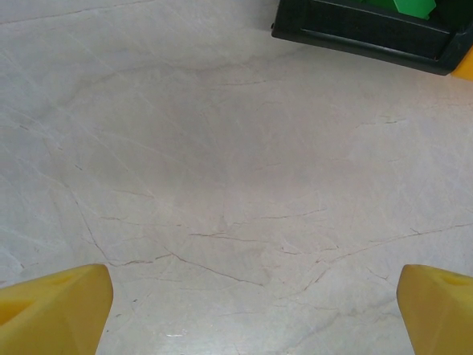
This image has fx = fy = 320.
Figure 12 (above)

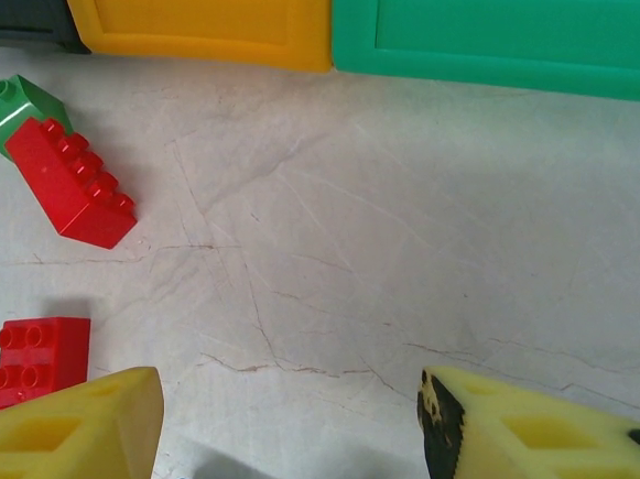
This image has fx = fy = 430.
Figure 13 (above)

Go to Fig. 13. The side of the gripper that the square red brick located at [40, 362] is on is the left.
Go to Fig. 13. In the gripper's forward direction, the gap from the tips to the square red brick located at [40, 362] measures 6.7 cm.
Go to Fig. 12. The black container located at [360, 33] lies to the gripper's right.
